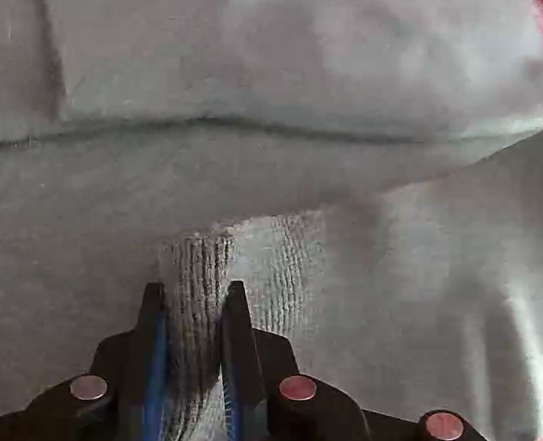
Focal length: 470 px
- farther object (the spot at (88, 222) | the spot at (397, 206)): spot at (397, 206)
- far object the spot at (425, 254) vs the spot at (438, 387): spot at (425, 254)
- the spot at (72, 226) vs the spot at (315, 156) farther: spot at (315, 156)
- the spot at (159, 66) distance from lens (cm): 18
